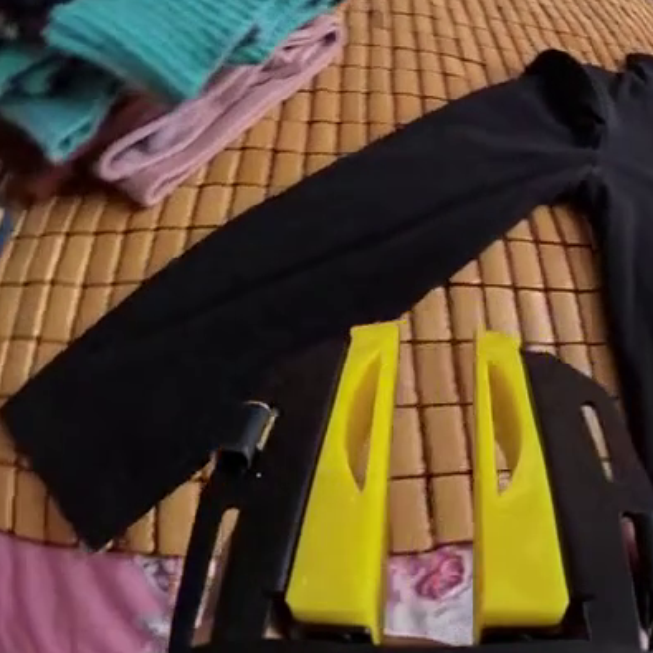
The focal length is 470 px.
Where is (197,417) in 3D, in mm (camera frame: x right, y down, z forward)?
(-93, 63, 327)

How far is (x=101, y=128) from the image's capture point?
0.375 meters

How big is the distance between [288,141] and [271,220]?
0.376 feet

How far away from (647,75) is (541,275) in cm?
46.5

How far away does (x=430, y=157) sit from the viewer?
43.1 cm

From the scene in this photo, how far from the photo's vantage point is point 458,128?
1.492ft

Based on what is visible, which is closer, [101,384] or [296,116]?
[101,384]

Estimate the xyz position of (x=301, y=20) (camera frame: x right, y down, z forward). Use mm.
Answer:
(-36, -280, 382)

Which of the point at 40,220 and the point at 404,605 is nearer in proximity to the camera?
the point at 404,605

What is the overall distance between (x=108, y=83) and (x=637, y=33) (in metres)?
0.872

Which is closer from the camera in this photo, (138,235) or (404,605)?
(404,605)

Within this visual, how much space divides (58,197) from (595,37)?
0.812 m

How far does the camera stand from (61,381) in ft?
1.114

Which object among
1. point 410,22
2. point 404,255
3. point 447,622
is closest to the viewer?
point 447,622

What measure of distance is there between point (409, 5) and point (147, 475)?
68.5 centimetres

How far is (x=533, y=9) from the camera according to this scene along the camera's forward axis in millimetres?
629

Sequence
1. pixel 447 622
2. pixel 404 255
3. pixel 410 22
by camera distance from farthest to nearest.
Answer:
pixel 410 22, pixel 404 255, pixel 447 622

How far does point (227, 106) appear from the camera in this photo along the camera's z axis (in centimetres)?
45.4

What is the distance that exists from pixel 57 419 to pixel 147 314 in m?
0.106

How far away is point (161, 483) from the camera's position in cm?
30.8

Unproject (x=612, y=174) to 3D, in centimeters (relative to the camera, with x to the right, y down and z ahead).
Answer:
(30.6, -17.1, 42.7)

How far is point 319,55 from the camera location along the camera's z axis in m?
0.492

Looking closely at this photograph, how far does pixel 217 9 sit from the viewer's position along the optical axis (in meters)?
0.298
